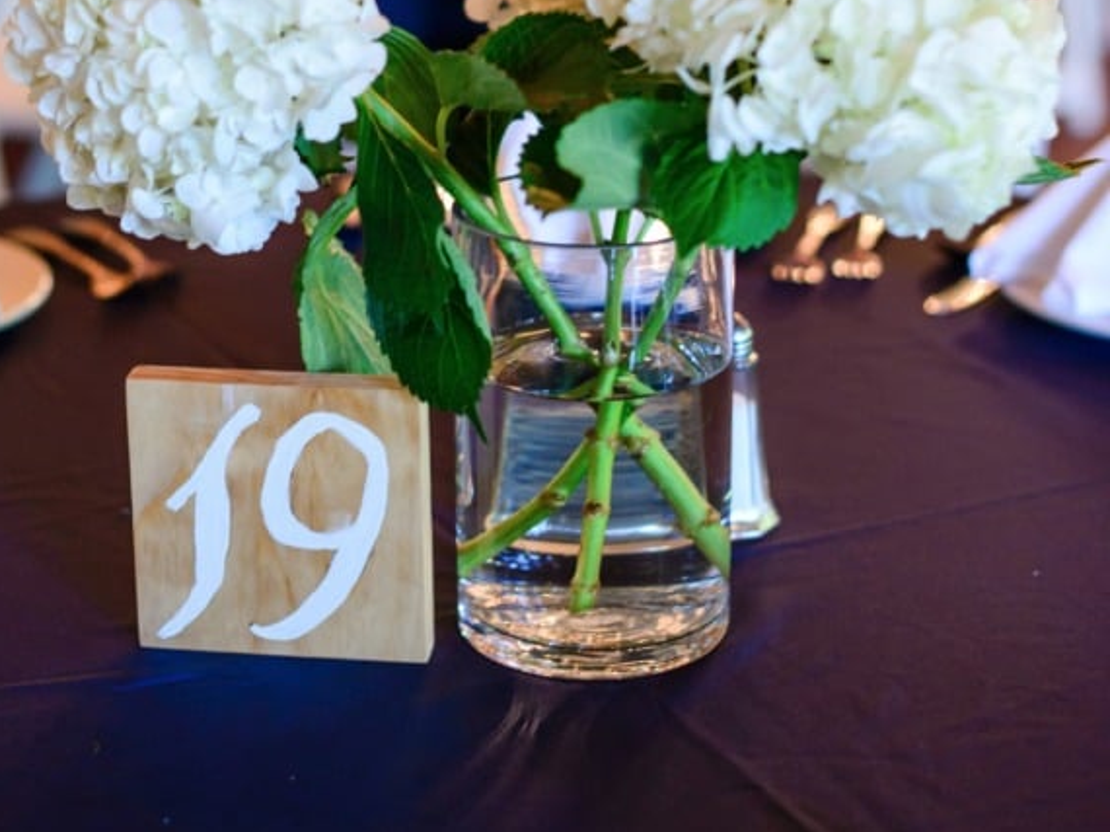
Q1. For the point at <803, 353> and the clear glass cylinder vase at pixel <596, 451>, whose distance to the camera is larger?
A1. The point at <803, 353>

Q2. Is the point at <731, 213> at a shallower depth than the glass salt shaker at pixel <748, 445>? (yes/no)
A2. Yes

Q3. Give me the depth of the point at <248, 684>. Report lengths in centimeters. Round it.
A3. 145cm

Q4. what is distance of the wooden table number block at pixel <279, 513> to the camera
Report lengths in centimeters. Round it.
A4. 144cm

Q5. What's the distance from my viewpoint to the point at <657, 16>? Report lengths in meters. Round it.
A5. 1.31m

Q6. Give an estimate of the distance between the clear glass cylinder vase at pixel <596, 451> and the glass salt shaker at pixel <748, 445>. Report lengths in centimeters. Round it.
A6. 16cm

